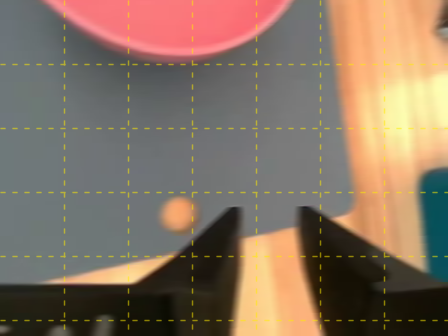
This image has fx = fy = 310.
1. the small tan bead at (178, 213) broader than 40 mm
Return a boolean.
False
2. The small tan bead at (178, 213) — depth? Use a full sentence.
The estimated depth of the small tan bead at (178, 213) from the camera is 217 mm.
